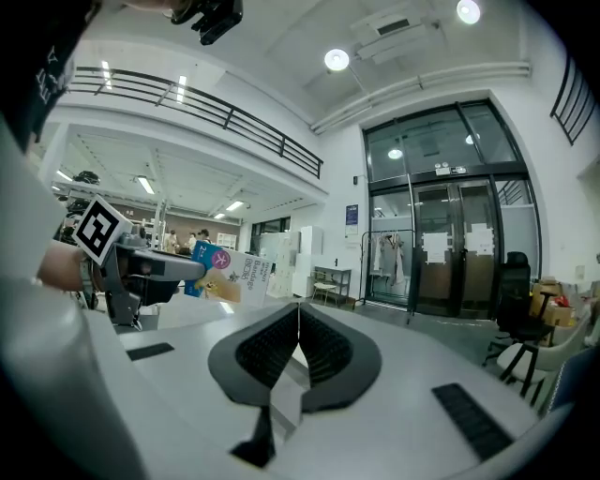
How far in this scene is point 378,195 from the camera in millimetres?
2905

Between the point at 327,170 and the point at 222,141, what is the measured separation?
8.881 ft

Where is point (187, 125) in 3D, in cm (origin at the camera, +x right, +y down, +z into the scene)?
(-156.9, -155.1, 134.9)

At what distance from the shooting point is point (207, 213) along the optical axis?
5.538m

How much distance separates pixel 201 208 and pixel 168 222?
5.744ft

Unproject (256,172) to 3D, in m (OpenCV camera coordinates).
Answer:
(-0.756, -1.083, 2.243)

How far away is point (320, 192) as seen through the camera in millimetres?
3378

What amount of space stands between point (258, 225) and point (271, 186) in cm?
343.4

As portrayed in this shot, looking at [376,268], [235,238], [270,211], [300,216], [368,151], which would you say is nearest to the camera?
[376,268]

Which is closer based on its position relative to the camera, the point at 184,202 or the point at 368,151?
the point at 368,151

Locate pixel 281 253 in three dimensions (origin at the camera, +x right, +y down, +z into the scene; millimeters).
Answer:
(-531, 476, 3903)

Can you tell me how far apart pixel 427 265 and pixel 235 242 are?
22.059ft

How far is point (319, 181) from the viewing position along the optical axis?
327.4cm

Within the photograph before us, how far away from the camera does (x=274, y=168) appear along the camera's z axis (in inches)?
96.26

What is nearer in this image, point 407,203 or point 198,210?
point 407,203

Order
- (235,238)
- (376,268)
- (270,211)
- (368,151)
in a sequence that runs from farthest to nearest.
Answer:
1. (235,238)
2. (270,211)
3. (368,151)
4. (376,268)

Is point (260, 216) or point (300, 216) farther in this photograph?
point (260, 216)

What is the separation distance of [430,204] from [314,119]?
394.7 cm

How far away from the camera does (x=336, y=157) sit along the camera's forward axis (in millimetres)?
3463

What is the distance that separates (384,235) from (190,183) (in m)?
4.655

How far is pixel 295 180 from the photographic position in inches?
111.09

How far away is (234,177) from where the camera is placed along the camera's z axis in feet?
9.557

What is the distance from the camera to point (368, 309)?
2377 millimetres
